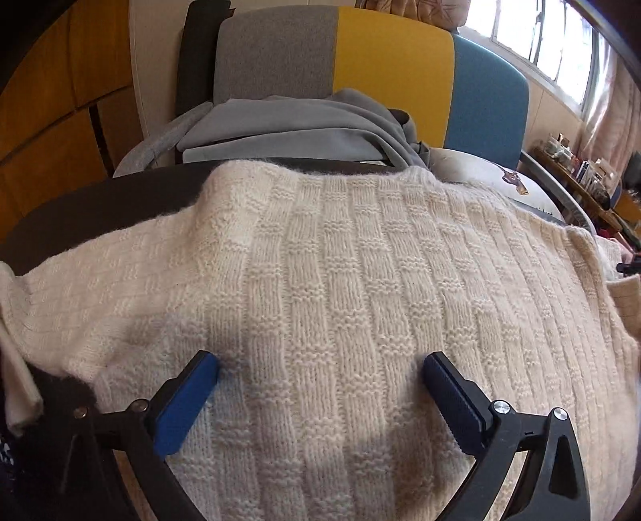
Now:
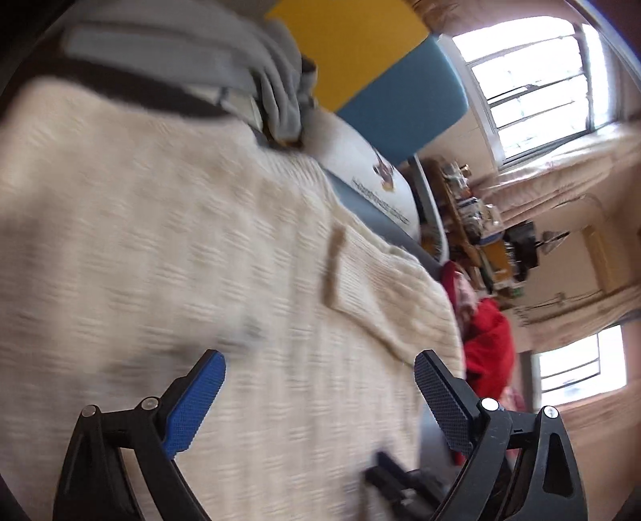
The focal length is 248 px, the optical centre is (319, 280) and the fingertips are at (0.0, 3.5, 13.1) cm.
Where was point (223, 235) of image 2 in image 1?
[466, 248]
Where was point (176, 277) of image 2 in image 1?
[454, 286]
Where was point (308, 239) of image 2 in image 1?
[515, 240]
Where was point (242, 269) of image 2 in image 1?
[492, 271]
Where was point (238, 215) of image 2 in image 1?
[466, 232]
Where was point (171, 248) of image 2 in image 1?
[439, 265]
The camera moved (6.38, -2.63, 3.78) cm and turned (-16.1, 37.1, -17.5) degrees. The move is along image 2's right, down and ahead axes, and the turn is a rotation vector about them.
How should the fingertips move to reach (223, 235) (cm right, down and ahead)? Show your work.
Match in image 1: (466, 248)
Lens distortion: too large to triangulate
Estimated depth ≈ 14.2 cm
Right of the camera ≈ -5.9 cm
Down from the camera ≈ -2.8 cm
From the fingertips = (right, down, depth) − fingertips = (-5.9, -2.8, 14.2) − (0.0, 3.5, 13.1) = (-5.9, -6.3, 1.1) cm
If I closed now, would that point be between the fingertips? no
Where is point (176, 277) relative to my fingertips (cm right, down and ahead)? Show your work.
Match in image 1: (454, 286)
Lens distortion: too large to triangulate
Estimated depth ≈ 11.7 cm
Right of the camera ≈ -7.7 cm
Down from the camera ≈ -0.1 cm
From the fingertips = (right, down, depth) − fingertips = (-7.7, -0.1, 11.7) − (0.0, 3.5, 13.1) = (-7.7, -3.6, -1.4) cm
If I closed now, would that point be between the fingertips? no
